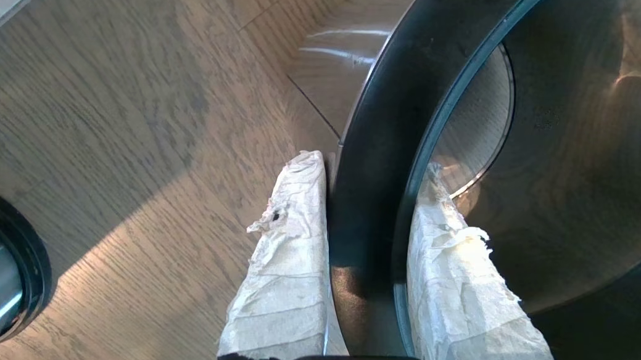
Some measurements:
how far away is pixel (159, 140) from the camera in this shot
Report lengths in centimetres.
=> 46.1 cm
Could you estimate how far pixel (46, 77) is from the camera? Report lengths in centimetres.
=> 43.0 cm
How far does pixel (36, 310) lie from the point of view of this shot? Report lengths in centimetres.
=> 49.7 cm
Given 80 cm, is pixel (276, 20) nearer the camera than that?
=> Yes
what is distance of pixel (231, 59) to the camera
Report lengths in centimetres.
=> 44.3 cm
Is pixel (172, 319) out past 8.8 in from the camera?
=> Yes
